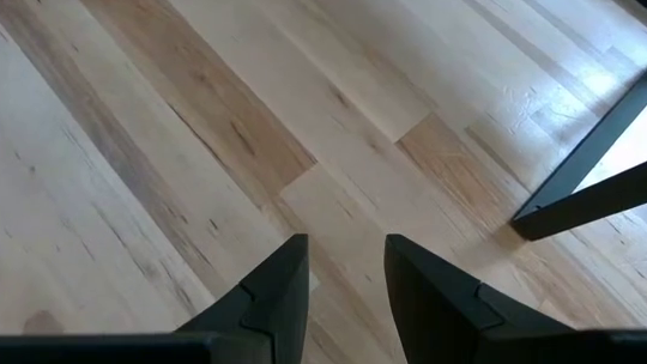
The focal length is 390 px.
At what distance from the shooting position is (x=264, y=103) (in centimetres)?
22.9

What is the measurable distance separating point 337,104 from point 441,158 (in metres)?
0.071

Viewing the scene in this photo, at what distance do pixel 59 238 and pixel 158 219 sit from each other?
0.046 metres

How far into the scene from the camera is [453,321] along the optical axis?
6.5 cm

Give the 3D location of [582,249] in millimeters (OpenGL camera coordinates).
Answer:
(150, -39, -227)

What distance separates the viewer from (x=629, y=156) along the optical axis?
260 millimetres

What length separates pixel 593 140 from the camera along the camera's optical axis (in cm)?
25.8

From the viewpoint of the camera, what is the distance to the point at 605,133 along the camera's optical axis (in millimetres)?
262

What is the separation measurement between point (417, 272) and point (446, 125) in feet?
0.601

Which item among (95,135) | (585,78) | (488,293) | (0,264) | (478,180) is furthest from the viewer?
(585,78)

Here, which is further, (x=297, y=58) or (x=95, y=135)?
(x=297, y=58)

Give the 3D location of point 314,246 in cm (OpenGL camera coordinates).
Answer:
(-0.5, -3.3, -20.0)

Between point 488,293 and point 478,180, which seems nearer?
point 488,293

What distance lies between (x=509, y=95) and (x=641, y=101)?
0.338ft

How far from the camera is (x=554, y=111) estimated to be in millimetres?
265

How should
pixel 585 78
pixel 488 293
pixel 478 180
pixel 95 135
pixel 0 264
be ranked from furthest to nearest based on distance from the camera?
1. pixel 585 78
2. pixel 478 180
3. pixel 95 135
4. pixel 0 264
5. pixel 488 293

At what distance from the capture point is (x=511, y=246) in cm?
22.0

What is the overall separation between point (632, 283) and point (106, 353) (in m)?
0.275

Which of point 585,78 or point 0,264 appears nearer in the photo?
point 0,264

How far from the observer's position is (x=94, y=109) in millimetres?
209

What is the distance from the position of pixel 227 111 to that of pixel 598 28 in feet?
0.968

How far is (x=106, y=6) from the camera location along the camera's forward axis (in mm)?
237

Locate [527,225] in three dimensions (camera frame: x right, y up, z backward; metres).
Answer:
(0.111, -0.024, -0.214)
